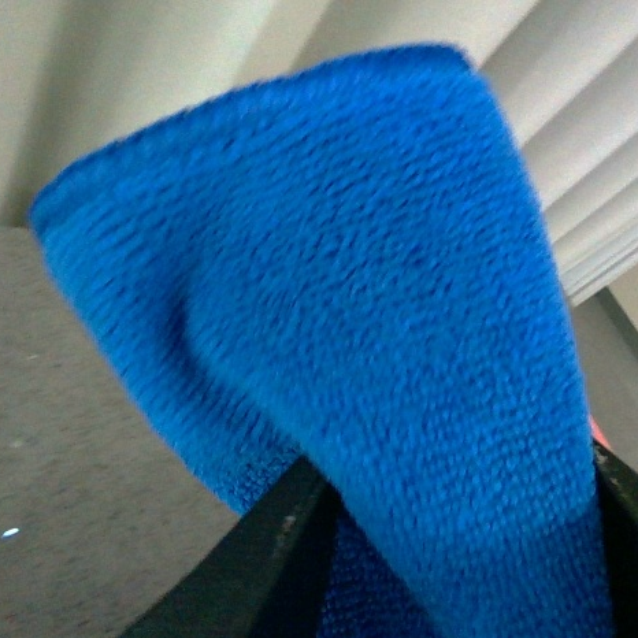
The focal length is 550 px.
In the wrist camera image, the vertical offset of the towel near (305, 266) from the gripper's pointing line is 3.9 centimeters up.
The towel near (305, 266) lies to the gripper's left.
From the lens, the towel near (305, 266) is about 7.7 centimeters away.
